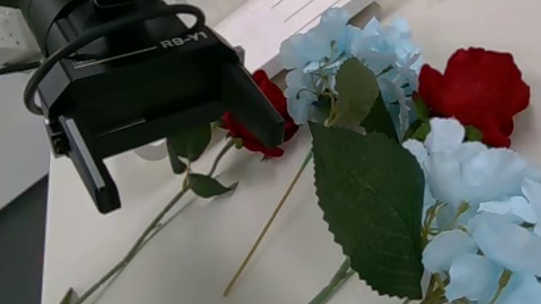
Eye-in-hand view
> Looking at this picture, how long is the large leaf located at (374, 199)? Answer in mm.
82 millimeters
